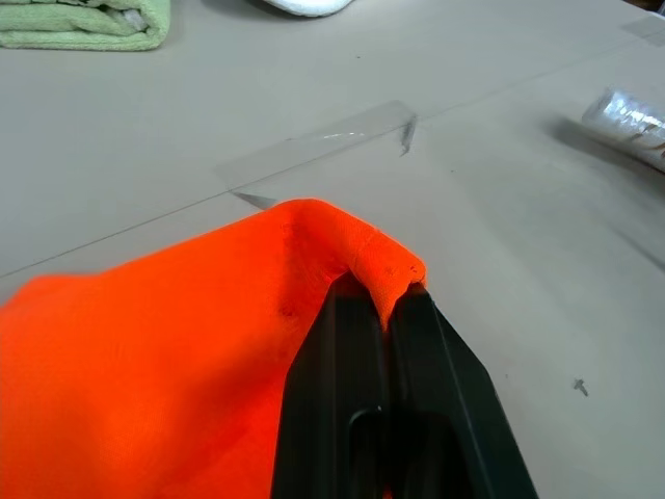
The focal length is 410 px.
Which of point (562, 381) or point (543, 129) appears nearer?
point (562, 381)

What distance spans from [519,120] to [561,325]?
0.196 meters

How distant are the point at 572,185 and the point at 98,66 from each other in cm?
36.7

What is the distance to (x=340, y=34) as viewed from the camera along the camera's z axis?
396mm

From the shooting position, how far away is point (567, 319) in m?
0.220

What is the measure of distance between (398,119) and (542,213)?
0.415 ft

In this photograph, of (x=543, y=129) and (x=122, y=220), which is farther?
(x=543, y=129)

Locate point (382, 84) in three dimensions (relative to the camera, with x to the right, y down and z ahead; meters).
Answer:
(0.043, -0.140, 0.348)

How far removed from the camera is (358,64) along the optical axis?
0.364 metres

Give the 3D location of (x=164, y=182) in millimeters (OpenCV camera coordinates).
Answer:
(-100, -40, 246)

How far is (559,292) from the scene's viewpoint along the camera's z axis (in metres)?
0.231

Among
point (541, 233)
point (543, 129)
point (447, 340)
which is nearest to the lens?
point (447, 340)

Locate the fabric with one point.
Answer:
[186,343]

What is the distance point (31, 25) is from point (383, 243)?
359mm

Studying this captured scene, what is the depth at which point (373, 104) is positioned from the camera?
0.327m

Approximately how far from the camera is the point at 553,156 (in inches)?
12.34

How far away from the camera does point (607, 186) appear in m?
0.298

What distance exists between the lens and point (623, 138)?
30.7cm
